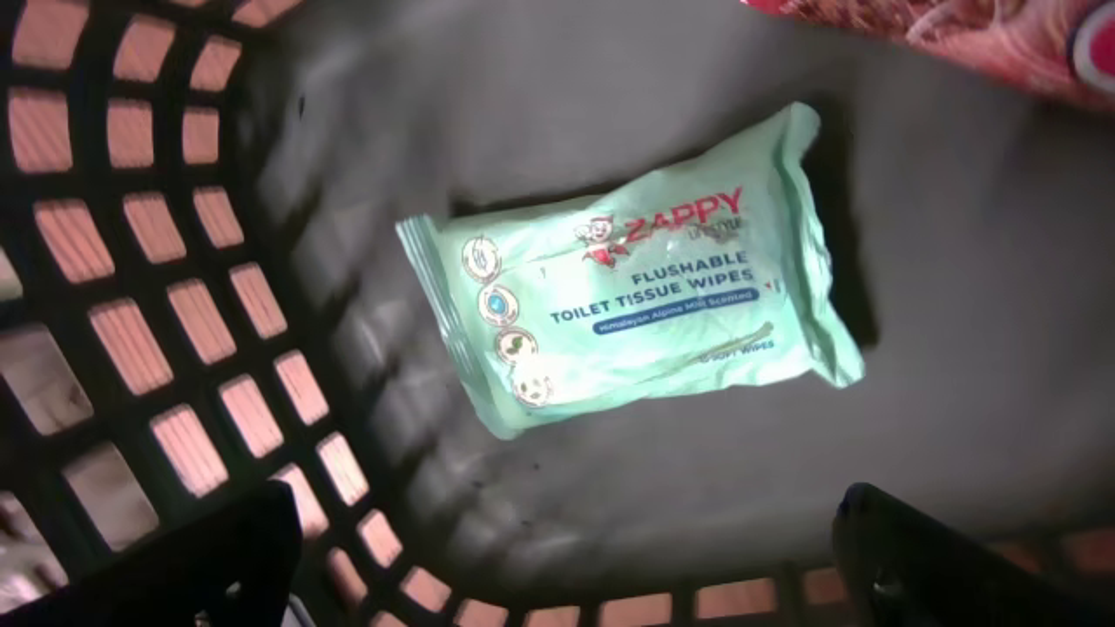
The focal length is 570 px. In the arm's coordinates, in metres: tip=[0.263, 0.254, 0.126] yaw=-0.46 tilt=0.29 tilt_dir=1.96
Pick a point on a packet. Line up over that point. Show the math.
Packet: pixel (621, 296)
Where the gripper would land: (619, 354)
Gap right in the picture ≈ 0.000 m
Gap up in the picture ≈ 0.018 m
Picture right, in the arm's axes = (cos(yaw), sin(yaw)) = (cos(-0.46), sin(-0.46)) = (0.896, -0.444)
Picture up, in the arm's axes = (-sin(yaw), cos(yaw)) = (0.444, 0.896)
Move = gap right × picture right + gap up × picture up = 0.000 × (0.896, -0.444) + 0.018 × (0.444, 0.896) = (0.008, 0.016) m
Goal = tip + move = (0.263, 0.254) + (0.008, 0.016) = (0.271, 0.270) m
Length of the move = √(0.008² + 0.016²) = 0.018 m
Already lined up (within 0.02 m)? 0.018 < 0.02, so yes
